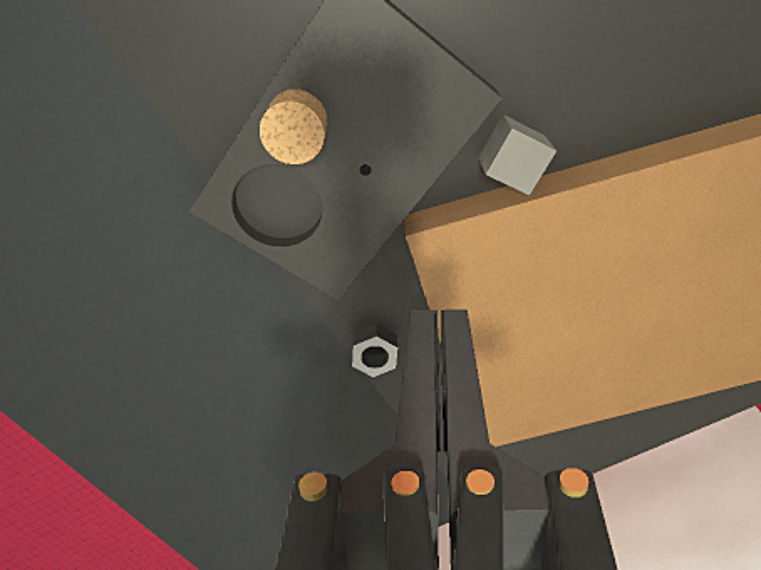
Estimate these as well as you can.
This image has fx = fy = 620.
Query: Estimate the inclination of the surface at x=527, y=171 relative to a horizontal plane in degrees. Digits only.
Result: 0
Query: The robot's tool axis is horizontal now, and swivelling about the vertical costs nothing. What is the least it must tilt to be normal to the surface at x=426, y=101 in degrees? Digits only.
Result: 90
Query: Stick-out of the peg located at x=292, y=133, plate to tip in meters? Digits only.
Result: 0.027
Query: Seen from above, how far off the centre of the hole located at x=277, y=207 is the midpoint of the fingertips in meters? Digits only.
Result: 0.101
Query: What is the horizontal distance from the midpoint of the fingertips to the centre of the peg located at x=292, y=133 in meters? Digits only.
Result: 0.061
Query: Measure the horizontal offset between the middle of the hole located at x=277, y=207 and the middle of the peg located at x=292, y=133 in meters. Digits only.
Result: 0.056
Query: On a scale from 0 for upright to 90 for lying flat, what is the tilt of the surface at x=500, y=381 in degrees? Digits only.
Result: 90
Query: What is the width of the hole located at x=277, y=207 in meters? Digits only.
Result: 0.055
